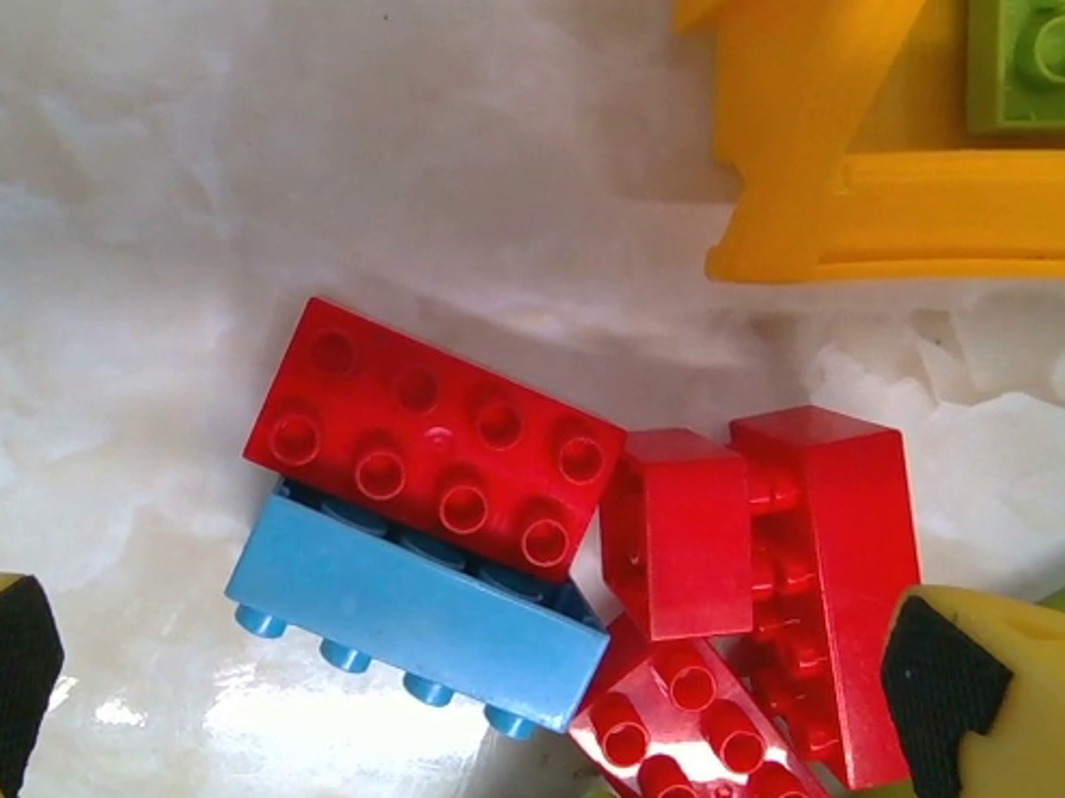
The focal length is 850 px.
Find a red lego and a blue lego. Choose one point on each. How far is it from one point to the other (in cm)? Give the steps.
Red lego: at (376, 419), depth ≈ 15.3 cm
Blue lego: at (496, 635), depth ≈ 14.4 cm
Difference in the image plane ≈ 4.1 cm
Depth difference = 15.3 - 14.4 = 0.9 cm
Total distance = √(difference in the image plane² + depth difference²) = √(4.1² + 0.9²) = 4.2 cm
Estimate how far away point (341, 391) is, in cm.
15.3
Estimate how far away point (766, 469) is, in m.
0.155
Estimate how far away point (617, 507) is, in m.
0.164
